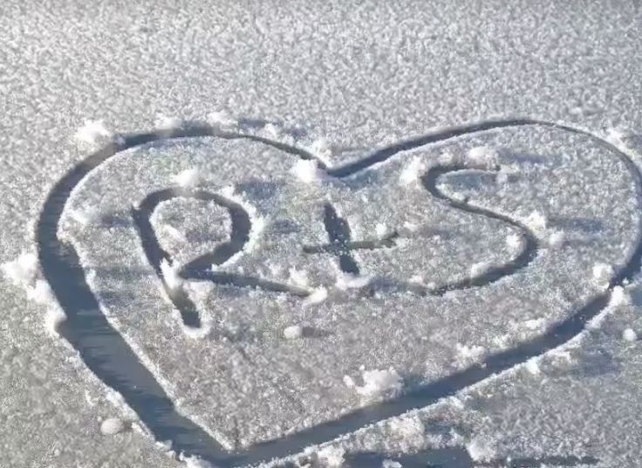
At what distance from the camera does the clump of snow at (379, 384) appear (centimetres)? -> 129.7
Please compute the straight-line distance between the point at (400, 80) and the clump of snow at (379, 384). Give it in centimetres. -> 43.5
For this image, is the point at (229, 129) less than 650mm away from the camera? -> nope
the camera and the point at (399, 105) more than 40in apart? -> yep
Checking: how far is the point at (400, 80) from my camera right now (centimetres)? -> 163.4
